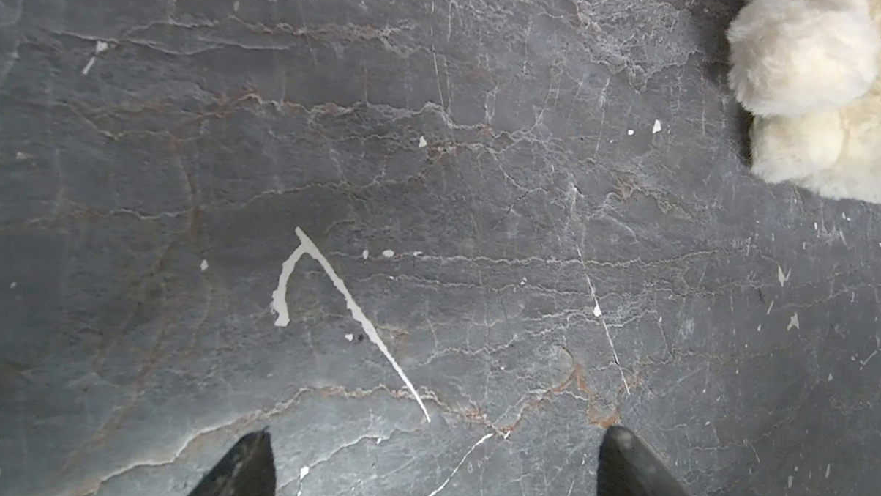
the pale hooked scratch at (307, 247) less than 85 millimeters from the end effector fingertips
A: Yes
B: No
A
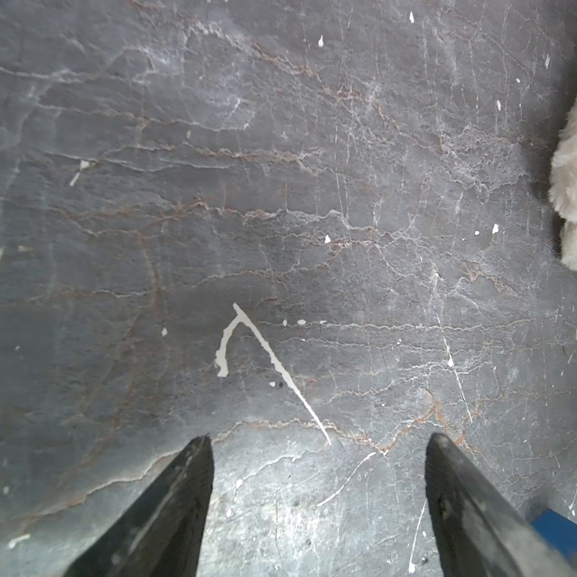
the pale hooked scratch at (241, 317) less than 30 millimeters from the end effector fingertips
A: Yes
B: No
B
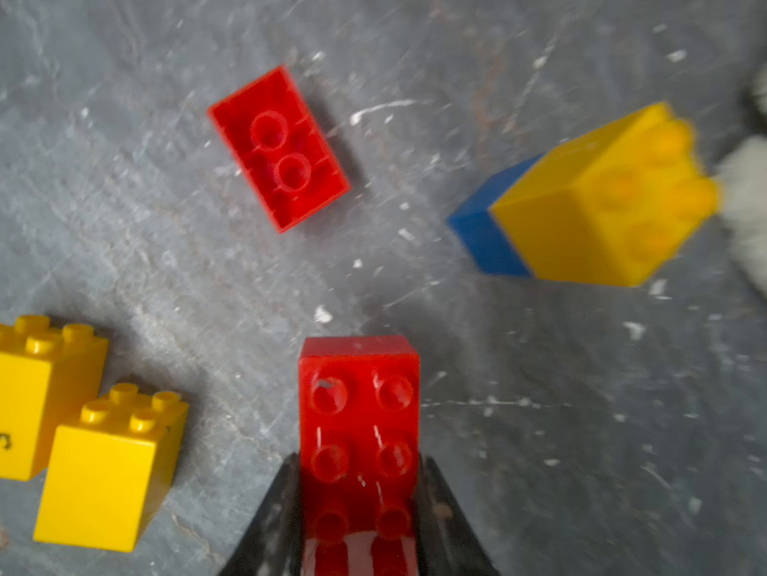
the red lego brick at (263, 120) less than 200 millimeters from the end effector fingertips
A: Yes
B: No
A
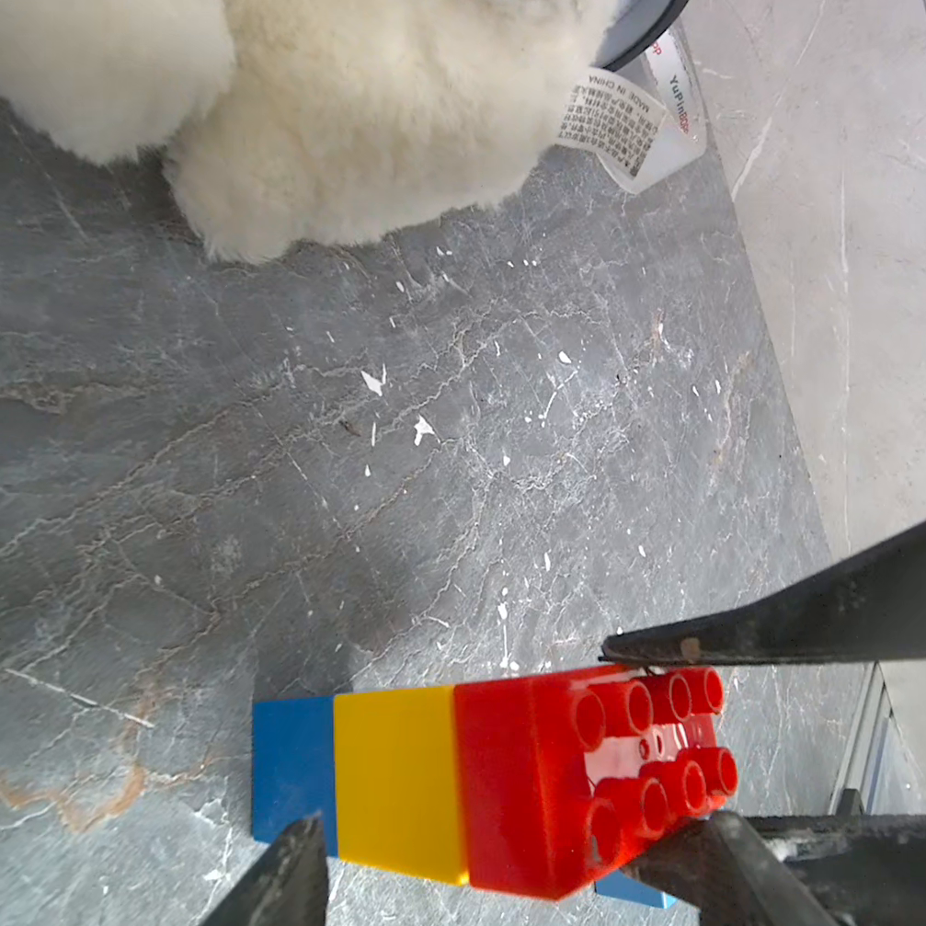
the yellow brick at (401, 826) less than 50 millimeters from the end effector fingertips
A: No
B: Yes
B
